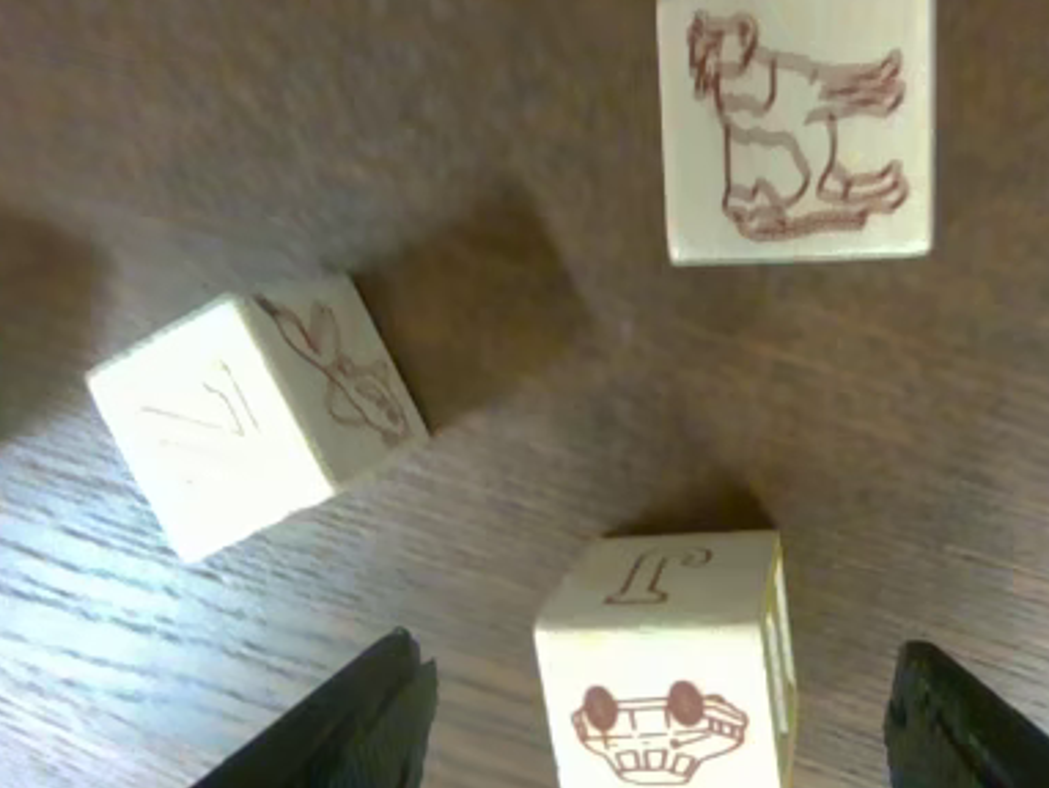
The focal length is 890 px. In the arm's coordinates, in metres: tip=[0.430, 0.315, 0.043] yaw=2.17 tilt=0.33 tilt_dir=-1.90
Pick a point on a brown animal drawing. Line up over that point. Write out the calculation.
Brown animal drawing: pixel (797, 116)
Going straight down, the gripper lands at: (690, 593)
Error right in the picture ≈ 0.013 m
Error up in the picture ≈ 0.059 m
Picture right, in the arm's axes = (cos(yaw), sin(yaw)) = (cos(2.17), sin(2.17)) = (-0.564, 0.826)
Picture up, in the arm's axes = (-sin(yaw), cos(yaw)) = (-0.826, -0.564)
Move = error right · picture right + error up · picture up = 0.013 · (-0.564, 0.826) + 0.059 · (-0.826, -0.564) = (-0.056, -0.023) m
Goal = tip + move = (0.430, 0.315) + (-0.056, -0.023) = (0.374, 0.292) m
Distance to move = √((-0.056)² + (-0.023)²) = 0.061 m
Lined up already (within 0.02 m)? 0.061 ≥ 0.02, so no
